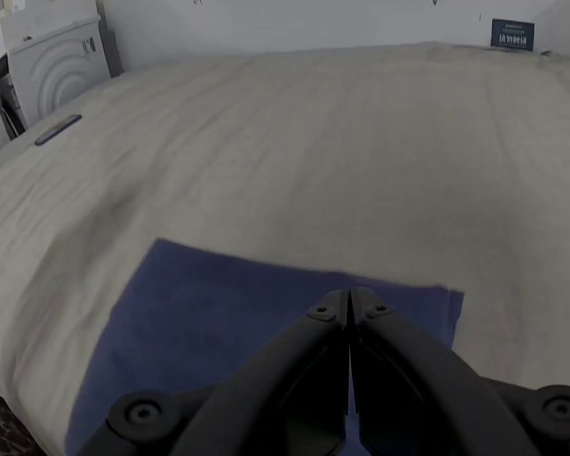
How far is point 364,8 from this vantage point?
81.6cm

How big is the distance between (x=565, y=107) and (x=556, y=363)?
455 mm

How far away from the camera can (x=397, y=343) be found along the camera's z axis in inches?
2.85

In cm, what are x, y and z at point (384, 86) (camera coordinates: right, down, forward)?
(18.0, -26.1, 48.1)

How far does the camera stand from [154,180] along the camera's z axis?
377 millimetres

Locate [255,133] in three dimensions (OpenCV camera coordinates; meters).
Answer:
(-0.046, -0.137, 0.423)

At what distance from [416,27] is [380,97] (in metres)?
0.664

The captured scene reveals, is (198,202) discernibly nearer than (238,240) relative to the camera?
No

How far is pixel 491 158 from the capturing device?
27.7cm

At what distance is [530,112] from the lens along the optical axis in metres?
0.322

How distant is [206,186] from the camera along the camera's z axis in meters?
0.347

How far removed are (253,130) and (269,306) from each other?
11.60 inches

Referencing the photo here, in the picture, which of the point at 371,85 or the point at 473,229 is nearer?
the point at 473,229

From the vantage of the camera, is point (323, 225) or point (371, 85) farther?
point (371, 85)

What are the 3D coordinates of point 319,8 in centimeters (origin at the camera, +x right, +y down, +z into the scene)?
(9.0, -79.6, 87.1)

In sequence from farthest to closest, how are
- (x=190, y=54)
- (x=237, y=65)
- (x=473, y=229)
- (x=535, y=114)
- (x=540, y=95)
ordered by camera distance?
(x=190, y=54), (x=237, y=65), (x=540, y=95), (x=535, y=114), (x=473, y=229)

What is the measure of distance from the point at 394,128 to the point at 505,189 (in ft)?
0.579

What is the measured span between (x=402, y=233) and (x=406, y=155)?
123 millimetres

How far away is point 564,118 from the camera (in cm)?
28.9

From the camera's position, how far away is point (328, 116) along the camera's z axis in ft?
1.395

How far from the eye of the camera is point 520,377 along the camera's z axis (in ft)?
0.440

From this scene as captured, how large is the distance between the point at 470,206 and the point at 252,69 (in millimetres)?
723

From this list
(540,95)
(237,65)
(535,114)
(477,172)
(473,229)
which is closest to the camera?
(473,229)
